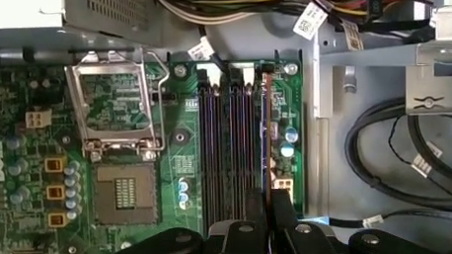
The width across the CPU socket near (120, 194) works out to 4 cm.
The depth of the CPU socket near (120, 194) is 26 cm.
